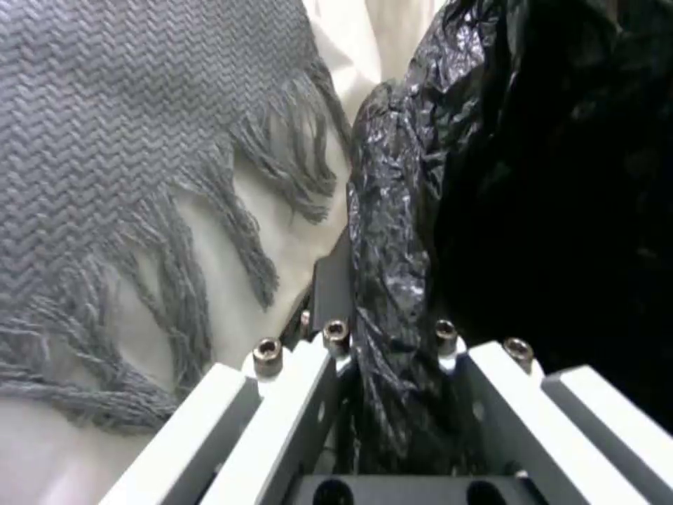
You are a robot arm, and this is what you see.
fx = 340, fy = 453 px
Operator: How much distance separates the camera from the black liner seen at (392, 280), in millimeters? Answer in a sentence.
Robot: The camera is separated from the black liner seen at (392, 280) by 100 millimeters.
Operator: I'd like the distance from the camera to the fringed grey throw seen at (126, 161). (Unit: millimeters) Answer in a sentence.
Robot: Relative to the camera, the fringed grey throw seen at (126, 161) sits at a depth of 193 millimeters.
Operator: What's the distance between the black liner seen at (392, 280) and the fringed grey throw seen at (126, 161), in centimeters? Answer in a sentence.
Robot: Taking depth into account, the black liner seen at (392, 280) and the fringed grey throw seen at (126, 161) are 17.0 centimeters apart.
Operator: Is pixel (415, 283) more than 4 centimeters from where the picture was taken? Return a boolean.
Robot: True
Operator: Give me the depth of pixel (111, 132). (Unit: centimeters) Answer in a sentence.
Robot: The depth of pixel (111, 132) is 19.1 centimeters.
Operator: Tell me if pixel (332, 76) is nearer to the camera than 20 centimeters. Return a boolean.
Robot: False
